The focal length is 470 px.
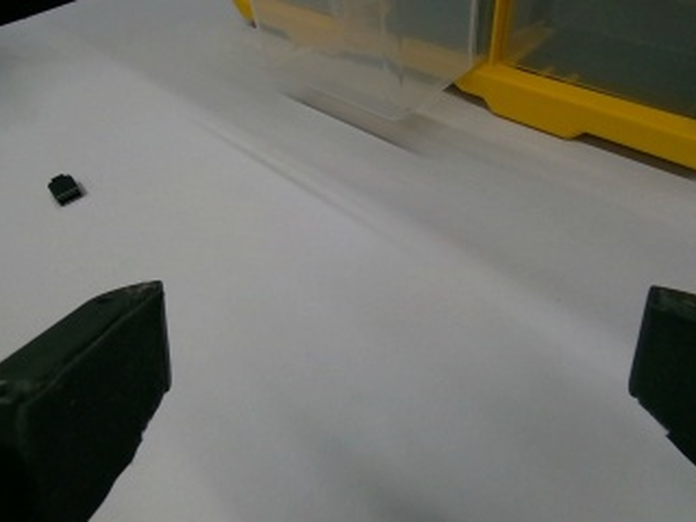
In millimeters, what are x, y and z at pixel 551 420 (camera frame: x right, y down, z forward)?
(70, 55, 161)

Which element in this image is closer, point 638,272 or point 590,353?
point 590,353

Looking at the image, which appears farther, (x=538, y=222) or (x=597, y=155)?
(x=597, y=155)

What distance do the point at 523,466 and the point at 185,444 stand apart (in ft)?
0.385

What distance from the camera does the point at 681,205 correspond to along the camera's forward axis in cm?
21.8

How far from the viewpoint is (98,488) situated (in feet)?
0.223

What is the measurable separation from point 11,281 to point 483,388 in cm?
23.3

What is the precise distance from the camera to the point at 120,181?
0.286 m

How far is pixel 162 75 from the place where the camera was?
1.242ft

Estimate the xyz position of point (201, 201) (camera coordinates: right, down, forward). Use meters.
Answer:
(-0.082, -0.033, 0.264)

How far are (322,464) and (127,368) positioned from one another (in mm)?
105

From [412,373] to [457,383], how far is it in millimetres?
17

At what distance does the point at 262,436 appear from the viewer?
170mm

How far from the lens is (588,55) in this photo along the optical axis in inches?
9.76

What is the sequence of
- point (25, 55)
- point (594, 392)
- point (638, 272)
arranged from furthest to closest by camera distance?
point (25, 55), point (638, 272), point (594, 392)

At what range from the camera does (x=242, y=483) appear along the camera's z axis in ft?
0.525

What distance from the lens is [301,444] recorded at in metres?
0.166

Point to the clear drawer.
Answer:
(370, 55)
